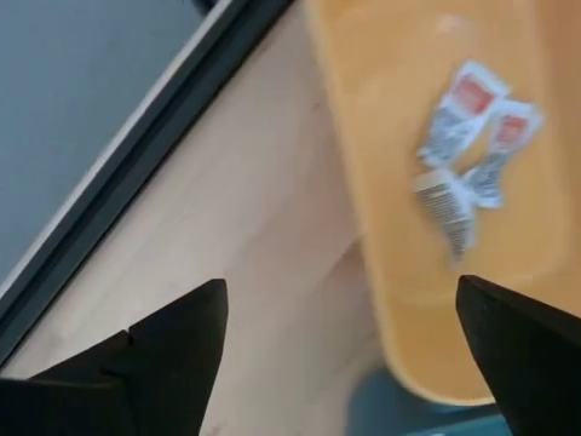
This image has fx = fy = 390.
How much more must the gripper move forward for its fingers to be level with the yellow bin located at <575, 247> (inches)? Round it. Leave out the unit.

4

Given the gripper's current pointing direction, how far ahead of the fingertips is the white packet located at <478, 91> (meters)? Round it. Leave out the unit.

0.13

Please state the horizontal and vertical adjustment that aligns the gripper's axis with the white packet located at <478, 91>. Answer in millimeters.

87 to the right, 50 up

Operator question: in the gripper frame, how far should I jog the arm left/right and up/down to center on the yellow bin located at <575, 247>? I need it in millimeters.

145 to the right, 34 down

